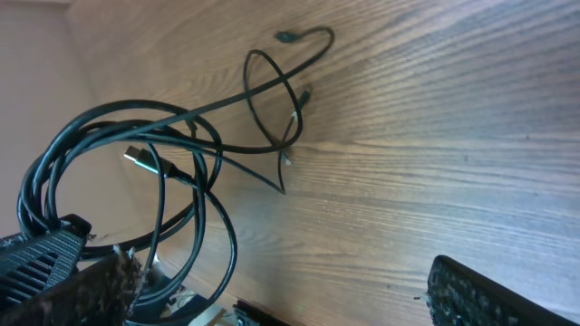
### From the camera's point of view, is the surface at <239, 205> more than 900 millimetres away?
no

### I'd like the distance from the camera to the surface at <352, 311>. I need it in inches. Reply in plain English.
Relative to the camera, the surface at <352, 311> sits at a depth of 17.6 inches.

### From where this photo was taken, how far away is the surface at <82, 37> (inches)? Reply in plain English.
The surface at <82, 37> lies at roughly 29.1 inches from the camera.

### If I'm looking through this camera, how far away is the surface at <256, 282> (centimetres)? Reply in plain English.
The camera sees the surface at <256, 282> at a depth of 59.7 centimetres.

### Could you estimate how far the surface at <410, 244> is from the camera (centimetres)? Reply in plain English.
The surface at <410, 244> is at a depth of 34.3 centimetres.

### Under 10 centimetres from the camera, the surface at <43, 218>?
no

